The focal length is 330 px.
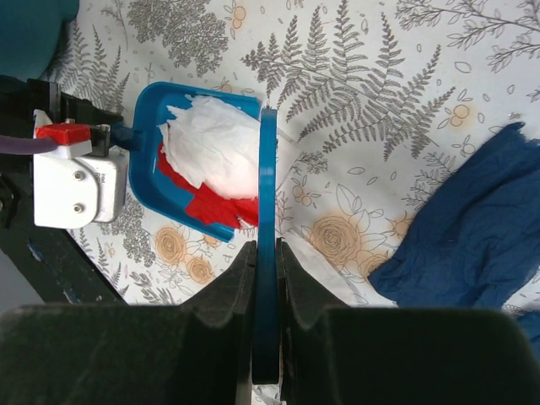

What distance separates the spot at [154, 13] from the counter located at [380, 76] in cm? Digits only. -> 21.3
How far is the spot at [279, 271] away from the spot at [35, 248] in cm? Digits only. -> 47.9
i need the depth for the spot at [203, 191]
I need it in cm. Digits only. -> 30.1
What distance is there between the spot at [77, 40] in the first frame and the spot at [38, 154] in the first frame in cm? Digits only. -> 24.6
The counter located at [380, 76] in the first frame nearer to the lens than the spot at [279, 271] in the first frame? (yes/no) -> no
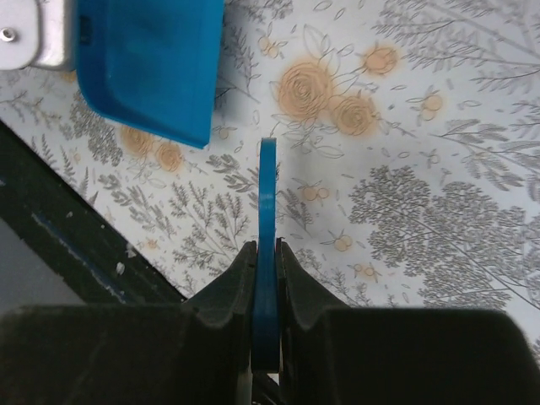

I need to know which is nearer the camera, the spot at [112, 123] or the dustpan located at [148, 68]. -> dustpan located at [148, 68]
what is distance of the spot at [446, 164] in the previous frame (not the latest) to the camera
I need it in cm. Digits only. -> 21.7
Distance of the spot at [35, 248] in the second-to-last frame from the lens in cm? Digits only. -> 45.5
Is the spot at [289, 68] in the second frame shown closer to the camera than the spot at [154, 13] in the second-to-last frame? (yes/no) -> yes
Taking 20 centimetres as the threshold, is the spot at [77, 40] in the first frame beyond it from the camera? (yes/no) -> yes
